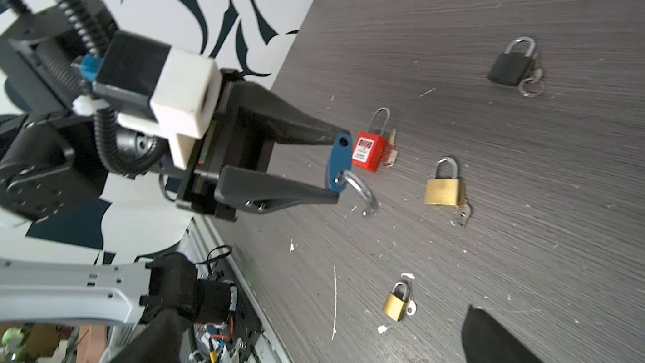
(1) Someone directly in front of the camera, looking back at it, wants to face the black padlock at pixel (514, 65). Should they turn right or left?
a: left b: right
Solution: a
(2) If the black padlock at pixel (514, 65) rolls and bumps the red padlock at pixel (369, 148), does the red padlock at pixel (369, 148) get pushed right or left as the camera sees it?
a: right b: left
Solution: b
(3) Which image half, left or right, should the arm drop a lid in so it shares a side with the larger brass padlock at pixel (445, 190)?
a: left b: right
Solution: b
(4) Compared with the black padlock at pixel (514, 65), does the red padlock at pixel (369, 148) have more room between it and the photo's top edge?
a: no b: yes
Solution: b
